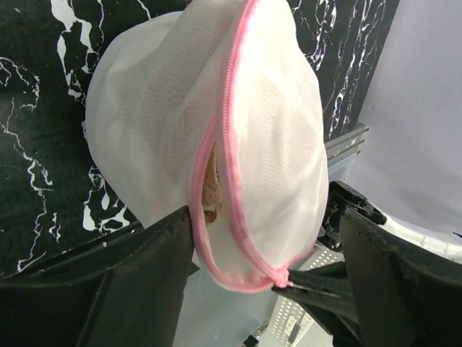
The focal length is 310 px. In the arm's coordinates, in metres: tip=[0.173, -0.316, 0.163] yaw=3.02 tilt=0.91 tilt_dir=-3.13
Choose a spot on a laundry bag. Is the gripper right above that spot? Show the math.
Laundry bag: at (203, 122)
Where the gripper would land: (102, 109)
Gap right in the picture ≈ -0.004 m
Gap up in the picture ≈ 0.041 m (as if seen from straight overhead; perspective puts the point's pixel below the landing spot)
Picture right, in the arm's axes = (cos(yaw), sin(yaw)) = (cos(3.02), sin(3.02)) = (-0.993, 0.121)
Picture up, in the arm's axes = (-sin(yaw), cos(yaw)) = (-0.121, -0.993)
Move = gap right * picture right + gap up * picture up = -0.004 * (-0.993, 0.121) + 0.041 * (-0.121, -0.993) = (-0.001, -0.041) m
Goal = tip + move = (0.173, -0.316) + (-0.001, -0.041) = (0.172, -0.357) m
Distance to move = sqrt((-0.001)^2 + (-0.041)^2) = 0.041 m
Lined up (within 0.02 m)? 0.041 >= 0.02, so no
